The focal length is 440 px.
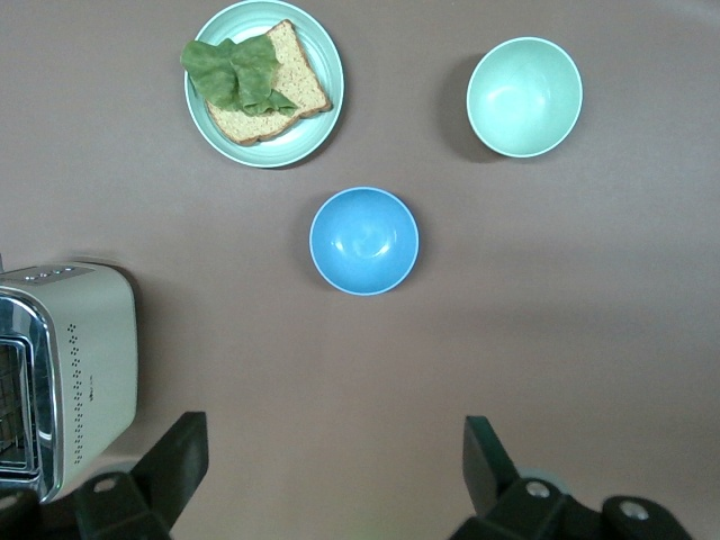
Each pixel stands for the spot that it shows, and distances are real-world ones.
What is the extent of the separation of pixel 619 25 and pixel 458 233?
12.75 inches

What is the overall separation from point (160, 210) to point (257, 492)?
43.9cm

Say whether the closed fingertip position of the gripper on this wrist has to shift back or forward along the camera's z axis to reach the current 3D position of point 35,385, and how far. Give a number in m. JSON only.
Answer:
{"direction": "forward", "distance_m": 0.287}

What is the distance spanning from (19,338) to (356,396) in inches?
15.94

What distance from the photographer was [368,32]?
1.804 ft

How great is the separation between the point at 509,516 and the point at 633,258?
1.967 ft

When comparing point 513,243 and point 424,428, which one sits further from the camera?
point 424,428

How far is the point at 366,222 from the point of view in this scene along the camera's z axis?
1.895ft

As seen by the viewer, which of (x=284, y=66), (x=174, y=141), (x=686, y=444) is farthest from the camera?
(x=686, y=444)

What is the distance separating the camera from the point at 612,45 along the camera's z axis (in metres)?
0.55

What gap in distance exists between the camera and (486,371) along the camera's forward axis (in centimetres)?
61.9

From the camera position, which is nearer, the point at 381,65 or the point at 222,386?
the point at 381,65

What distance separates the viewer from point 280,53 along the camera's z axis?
1.752ft

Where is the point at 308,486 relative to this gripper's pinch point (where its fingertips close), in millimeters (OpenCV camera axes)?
(-72, 258, 491)

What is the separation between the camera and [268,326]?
2.027ft

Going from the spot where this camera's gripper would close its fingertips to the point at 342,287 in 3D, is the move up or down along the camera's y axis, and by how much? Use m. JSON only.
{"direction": "up", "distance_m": 0.046}

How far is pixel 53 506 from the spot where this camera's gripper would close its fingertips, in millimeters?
88

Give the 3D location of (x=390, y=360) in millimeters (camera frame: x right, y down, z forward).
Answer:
(39, 122, 621)

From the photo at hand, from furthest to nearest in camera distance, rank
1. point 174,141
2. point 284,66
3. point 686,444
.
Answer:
point 686,444, point 174,141, point 284,66

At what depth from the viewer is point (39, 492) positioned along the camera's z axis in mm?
470

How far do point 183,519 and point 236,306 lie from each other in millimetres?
356

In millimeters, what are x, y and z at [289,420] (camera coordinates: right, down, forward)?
(-109, 214, 640)

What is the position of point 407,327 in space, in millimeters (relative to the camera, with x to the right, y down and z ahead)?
(62, 74, 613)

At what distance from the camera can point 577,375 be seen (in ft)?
2.02

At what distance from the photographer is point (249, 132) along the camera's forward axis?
551 millimetres

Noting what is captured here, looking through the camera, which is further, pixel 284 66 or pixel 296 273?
pixel 296 273

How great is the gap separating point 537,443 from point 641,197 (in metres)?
0.37
